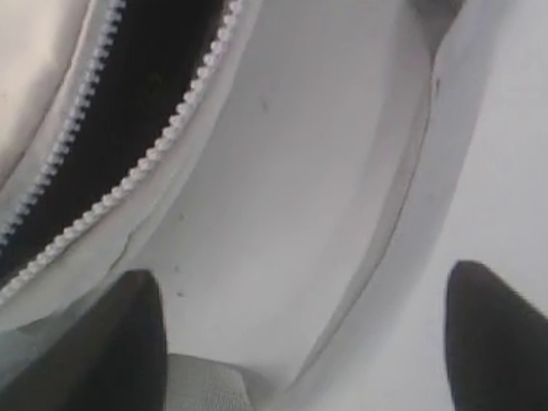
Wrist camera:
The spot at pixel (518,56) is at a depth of 214 millimetres.
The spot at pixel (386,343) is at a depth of 239 millimetres.
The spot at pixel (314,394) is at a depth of 250 millimetres.
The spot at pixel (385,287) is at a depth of 237 millimetres.
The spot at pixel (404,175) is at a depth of 231 millimetres.
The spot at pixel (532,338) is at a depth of 91 millimetres.
